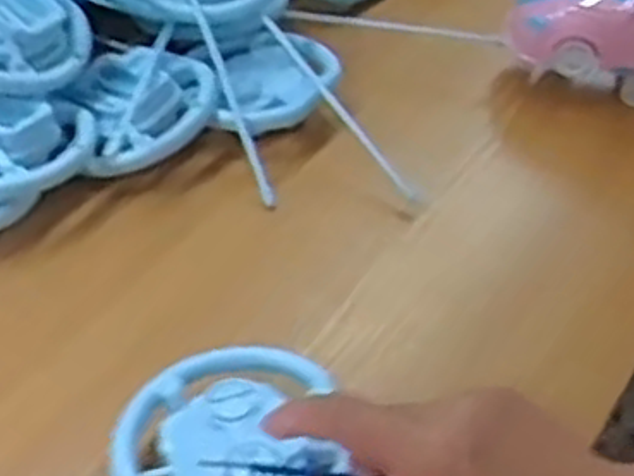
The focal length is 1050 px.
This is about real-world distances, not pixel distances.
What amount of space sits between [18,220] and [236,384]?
17.2 cm

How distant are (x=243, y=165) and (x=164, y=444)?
20.7 centimetres

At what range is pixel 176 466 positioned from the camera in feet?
1.499

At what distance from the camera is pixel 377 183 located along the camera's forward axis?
64.1 centimetres

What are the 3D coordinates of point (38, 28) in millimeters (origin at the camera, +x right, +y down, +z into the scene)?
(-149, -113, 579)

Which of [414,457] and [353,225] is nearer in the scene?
[414,457]

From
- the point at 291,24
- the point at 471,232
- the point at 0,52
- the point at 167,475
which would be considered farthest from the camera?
the point at 291,24

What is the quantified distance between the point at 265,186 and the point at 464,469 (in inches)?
10.84

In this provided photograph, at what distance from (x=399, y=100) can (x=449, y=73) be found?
4.6 centimetres

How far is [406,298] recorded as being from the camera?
58.1 cm

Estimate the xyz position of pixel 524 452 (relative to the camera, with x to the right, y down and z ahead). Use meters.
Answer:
(0.076, 0.078, 0.380)

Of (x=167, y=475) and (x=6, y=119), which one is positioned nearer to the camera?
(x=167, y=475)

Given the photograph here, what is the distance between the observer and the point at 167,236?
0.598 meters

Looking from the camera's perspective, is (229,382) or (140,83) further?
(140,83)

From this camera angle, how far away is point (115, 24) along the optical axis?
69.4 centimetres

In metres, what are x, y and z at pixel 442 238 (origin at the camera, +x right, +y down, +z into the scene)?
(0.074, 0.000, 0.619)

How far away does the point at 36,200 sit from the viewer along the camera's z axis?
0.576 m

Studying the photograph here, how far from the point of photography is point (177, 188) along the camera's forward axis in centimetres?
62.0

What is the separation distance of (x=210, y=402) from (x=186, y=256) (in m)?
0.134

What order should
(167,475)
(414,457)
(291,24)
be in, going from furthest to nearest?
(291,24), (167,475), (414,457)

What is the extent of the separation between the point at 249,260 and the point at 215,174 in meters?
0.066

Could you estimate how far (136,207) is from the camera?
1.999ft

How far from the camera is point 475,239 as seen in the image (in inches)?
25.03
